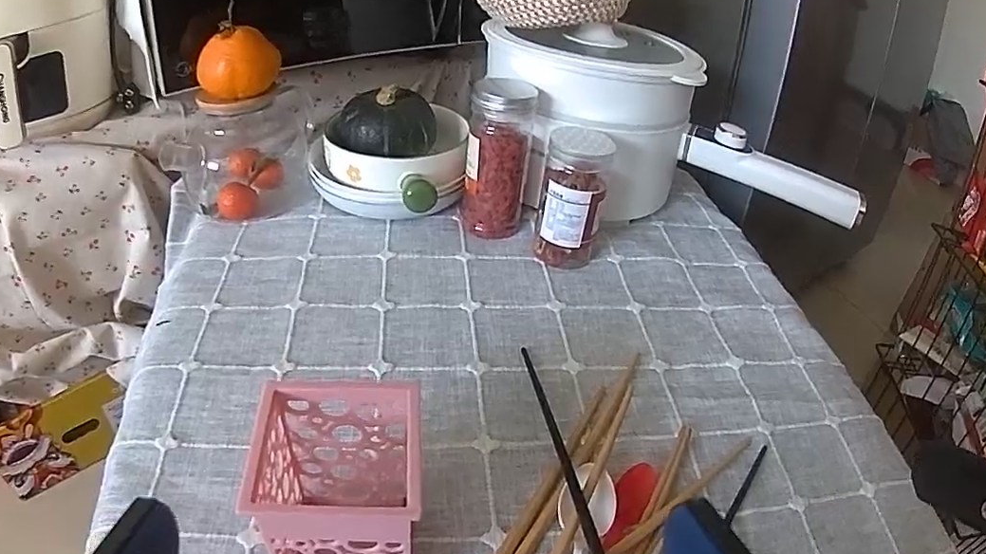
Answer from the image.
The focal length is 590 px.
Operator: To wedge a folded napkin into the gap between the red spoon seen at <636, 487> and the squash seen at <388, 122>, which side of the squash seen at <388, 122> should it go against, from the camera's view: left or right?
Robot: Right
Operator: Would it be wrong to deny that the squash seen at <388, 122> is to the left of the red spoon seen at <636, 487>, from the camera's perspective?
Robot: Yes
